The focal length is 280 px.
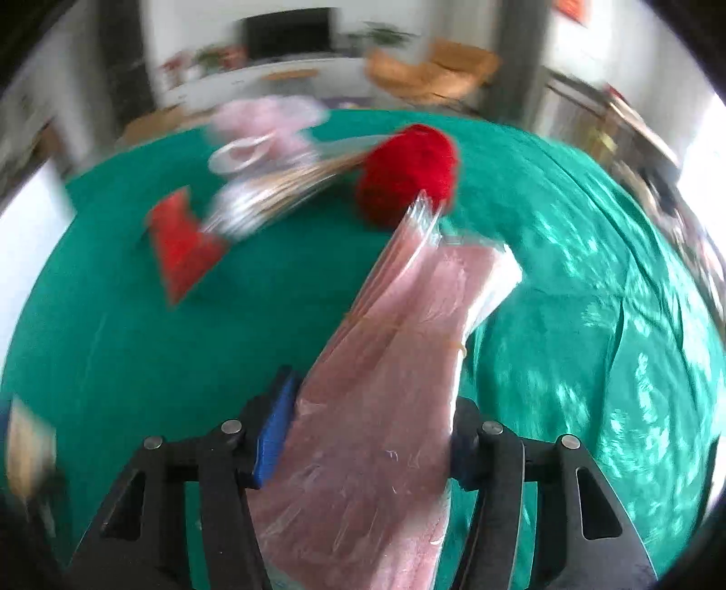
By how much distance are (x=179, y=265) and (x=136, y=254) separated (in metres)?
0.088

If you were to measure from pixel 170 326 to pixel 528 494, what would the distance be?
201 mm

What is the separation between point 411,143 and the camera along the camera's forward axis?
0.516ft

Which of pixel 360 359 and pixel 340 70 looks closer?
pixel 360 359

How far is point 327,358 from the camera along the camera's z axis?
4.12 inches

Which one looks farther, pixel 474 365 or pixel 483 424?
pixel 474 365

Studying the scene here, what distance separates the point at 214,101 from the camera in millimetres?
1895

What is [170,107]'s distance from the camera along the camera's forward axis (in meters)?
1.737

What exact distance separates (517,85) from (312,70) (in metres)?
1.730

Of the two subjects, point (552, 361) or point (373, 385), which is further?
point (552, 361)

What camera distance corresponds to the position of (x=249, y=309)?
0.140m

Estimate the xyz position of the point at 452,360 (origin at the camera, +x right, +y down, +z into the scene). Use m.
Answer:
(0.033, 0.021, 0.095)

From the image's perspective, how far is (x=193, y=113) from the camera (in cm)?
193.4

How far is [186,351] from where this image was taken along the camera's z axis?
12.4 centimetres

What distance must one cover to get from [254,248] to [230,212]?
1.29 inches

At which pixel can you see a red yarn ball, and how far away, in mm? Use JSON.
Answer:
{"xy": [408, 172], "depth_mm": 154}

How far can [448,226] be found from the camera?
184 millimetres

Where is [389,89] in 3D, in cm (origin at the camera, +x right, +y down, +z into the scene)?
(17.9, -128.5, 132.9)
